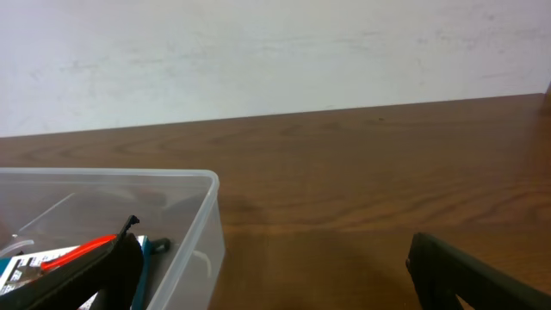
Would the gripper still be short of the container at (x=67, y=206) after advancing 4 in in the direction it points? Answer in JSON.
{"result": true}
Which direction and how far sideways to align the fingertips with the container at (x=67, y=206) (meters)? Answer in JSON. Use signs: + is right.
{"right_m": -0.252}
